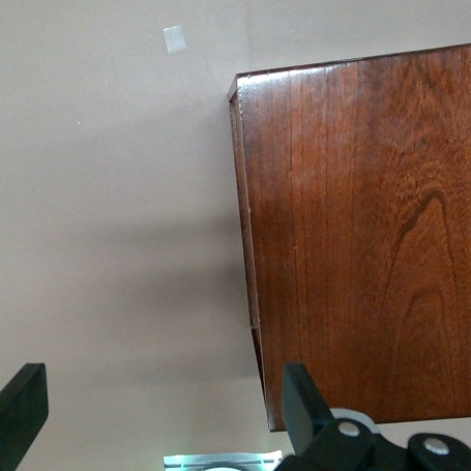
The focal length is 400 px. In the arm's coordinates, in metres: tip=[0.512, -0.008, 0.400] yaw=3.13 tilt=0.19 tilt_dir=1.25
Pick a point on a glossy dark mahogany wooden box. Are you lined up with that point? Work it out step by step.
Glossy dark mahogany wooden box: at (377, 165)
Spot straight below the gripper: (200, 193)
Error right in the image ≈ 0.156 m
Error up in the image ≈ 0.062 m
Image right, in the arm's axes = (cos(yaw), sin(yaw)) = (cos(3.13), sin(3.13)) = (-1.000, 0.012)
Image up, in the arm's axes = (-sin(yaw), cos(yaw)) = (-0.012, -1.000)
Move = error right × image right + error up × image up = 0.156 × (-1.000, 0.012) + 0.062 × (-0.012, -1.000) = (-0.157, -0.060) m
Goal = tip + move = (0.512, -0.008) + (-0.157, -0.060) = (0.355, -0.068) m
Distance to move = √((-0.157)² + (-0.060)²) = 0.168 m
Lined up (within 0.02 m)? 0.168 ≥ 0.02, so no
